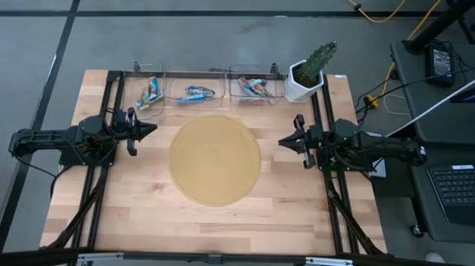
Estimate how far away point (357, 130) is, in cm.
79.4
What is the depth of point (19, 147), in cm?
87.5
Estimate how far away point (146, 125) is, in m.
0.900
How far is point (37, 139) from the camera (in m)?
0.859
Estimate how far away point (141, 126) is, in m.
0.899
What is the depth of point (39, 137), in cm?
86.2
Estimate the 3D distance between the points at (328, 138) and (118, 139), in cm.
69.3
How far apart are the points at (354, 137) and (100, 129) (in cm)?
81.3
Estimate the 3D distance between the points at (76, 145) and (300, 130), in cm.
74.5
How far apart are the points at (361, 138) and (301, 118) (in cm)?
20.2
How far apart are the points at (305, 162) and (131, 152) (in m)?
0.570
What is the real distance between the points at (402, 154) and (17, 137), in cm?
133.8
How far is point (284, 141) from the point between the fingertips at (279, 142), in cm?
2.1
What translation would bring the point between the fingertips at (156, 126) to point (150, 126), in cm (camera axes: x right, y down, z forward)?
-2.0, 0.0, -1.1
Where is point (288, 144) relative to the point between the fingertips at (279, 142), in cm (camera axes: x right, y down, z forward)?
2.7, 0.4, -1.3
